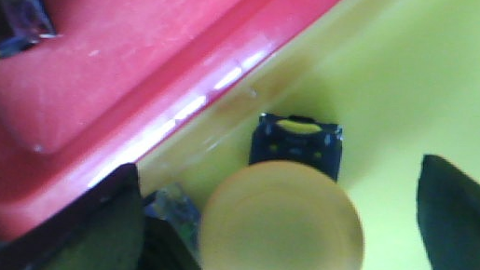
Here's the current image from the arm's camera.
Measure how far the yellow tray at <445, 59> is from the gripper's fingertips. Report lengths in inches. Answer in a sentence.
The distance separating the yellow tray at <445, 59> from the fingertips is 3.4 inches.
